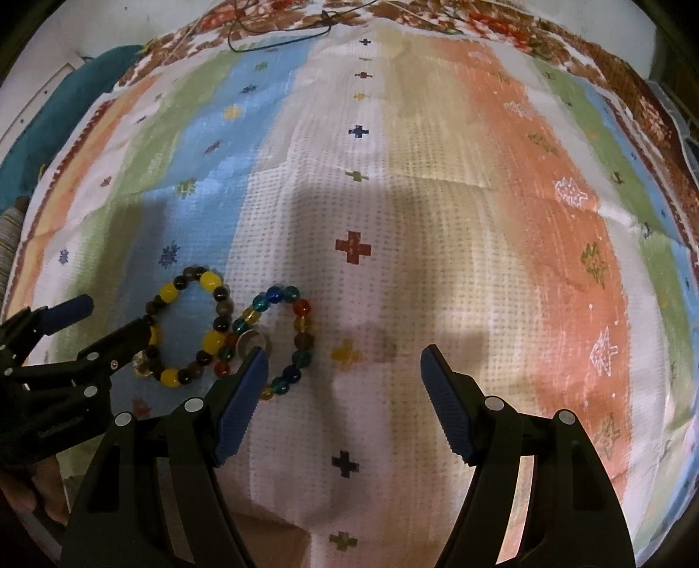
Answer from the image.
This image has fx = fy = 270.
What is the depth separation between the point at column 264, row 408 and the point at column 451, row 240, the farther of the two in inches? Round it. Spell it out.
one inch

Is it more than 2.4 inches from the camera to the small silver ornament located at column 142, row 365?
yep

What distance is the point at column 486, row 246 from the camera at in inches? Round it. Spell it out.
six inches

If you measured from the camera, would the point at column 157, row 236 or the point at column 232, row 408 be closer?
the point at column 232, row 408

